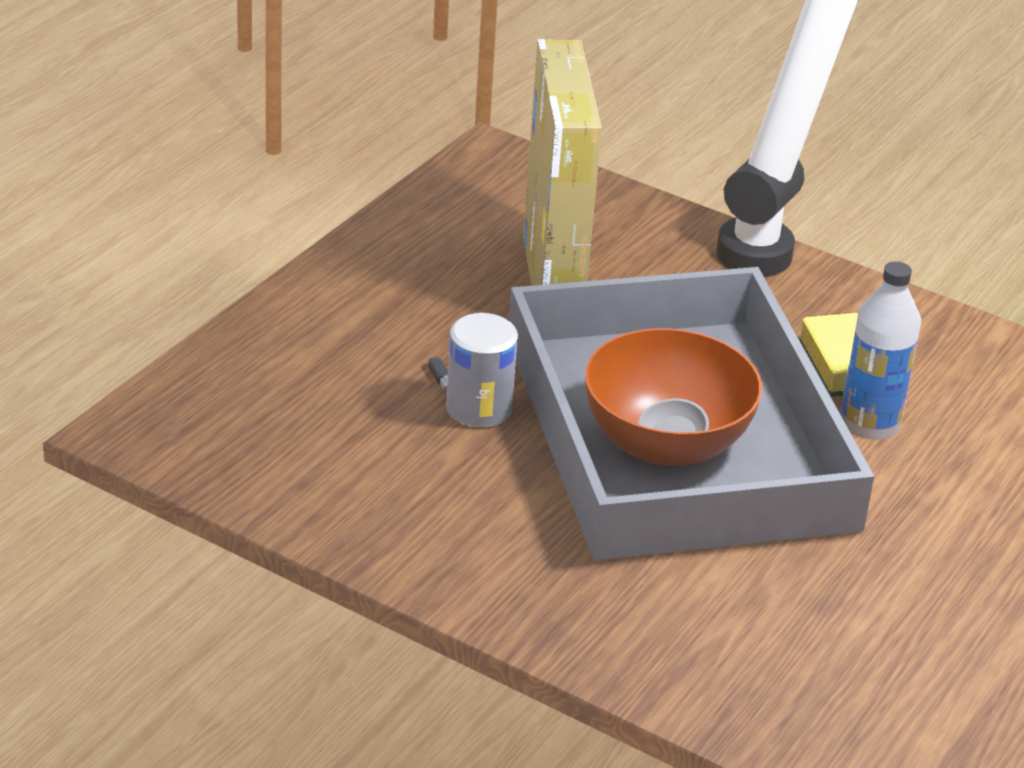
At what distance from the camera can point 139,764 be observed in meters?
3.07

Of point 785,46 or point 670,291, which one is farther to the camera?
point 785,46

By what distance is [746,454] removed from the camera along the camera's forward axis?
2.67 m

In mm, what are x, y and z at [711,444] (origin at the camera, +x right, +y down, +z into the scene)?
(214, 65, 2580)

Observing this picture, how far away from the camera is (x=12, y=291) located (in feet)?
12.79

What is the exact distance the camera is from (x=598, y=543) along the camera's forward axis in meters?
2.50

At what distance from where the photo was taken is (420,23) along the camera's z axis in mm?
4715

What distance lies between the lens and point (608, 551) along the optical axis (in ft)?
8.25

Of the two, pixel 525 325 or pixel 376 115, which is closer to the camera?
pixel 525 325

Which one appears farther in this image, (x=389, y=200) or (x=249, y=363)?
(x=389, y=200)

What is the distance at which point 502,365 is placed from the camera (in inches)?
103.98

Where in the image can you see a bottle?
(882, 357)

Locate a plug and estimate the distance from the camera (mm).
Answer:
[439,371], 2748 mm

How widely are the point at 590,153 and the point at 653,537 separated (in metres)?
0.46

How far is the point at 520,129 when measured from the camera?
4.41 meters

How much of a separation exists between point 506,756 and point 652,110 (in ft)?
5.62

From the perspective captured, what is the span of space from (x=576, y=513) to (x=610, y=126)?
1.97m

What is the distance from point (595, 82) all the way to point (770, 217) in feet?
5.59

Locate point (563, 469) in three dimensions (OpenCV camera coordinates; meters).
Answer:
(0.056, 0.093, 2.613)
